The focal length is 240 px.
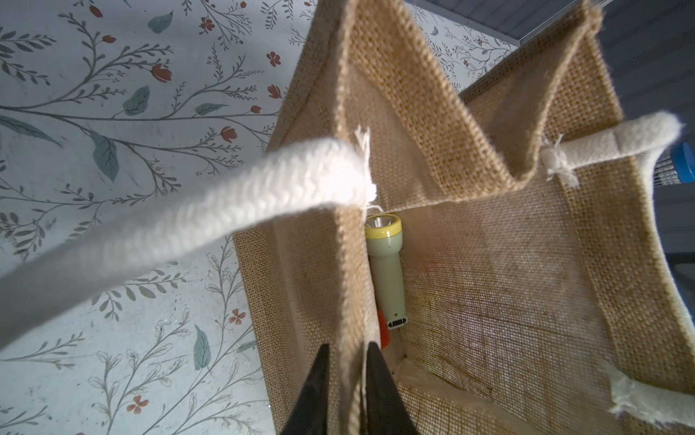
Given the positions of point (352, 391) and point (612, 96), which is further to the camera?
point (612, 96)

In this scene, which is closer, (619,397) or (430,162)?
(430,162)

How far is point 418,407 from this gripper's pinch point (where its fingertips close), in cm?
16.5

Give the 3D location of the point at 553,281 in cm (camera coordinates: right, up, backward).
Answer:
(13.3, -3.8, -15.5)

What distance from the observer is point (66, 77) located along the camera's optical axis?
199 millimetres

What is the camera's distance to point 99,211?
19.7 cm

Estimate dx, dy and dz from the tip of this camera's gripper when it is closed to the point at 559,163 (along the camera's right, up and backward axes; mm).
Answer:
(106, 75, -25)

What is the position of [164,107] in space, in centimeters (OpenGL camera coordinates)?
(-17.2, 9.7, -23.0)

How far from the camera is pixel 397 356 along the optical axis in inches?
10.78

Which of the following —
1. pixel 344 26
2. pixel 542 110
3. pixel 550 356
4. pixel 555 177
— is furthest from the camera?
pixel 550 356

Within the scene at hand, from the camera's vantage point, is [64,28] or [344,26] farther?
[64,28]

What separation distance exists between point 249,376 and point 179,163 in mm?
200

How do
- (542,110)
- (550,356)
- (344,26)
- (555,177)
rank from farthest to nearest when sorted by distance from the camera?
1. (550,356)
2. (555,177)
3. (542,110)
4. (344,26)

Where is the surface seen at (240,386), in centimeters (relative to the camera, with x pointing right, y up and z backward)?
(-9.9, -14.8, -22.7)

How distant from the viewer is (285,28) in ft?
1.001

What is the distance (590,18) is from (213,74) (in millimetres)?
293

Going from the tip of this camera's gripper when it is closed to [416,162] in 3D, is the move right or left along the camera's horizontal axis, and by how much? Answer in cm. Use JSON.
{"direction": "right", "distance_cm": 2.9}

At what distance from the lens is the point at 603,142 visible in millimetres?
107

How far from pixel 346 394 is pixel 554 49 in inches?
5.71

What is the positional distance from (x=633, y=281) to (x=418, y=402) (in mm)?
172

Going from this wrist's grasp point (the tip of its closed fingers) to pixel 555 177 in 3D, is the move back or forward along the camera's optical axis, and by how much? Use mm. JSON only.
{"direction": "forward", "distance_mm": 35}

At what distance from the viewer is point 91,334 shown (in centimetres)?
18.6

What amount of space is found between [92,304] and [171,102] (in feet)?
0.574

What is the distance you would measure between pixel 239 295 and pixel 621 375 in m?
0.279

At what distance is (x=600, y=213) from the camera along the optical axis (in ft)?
0.404

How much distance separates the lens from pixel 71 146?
7.68 inches

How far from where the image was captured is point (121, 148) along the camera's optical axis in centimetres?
21.0
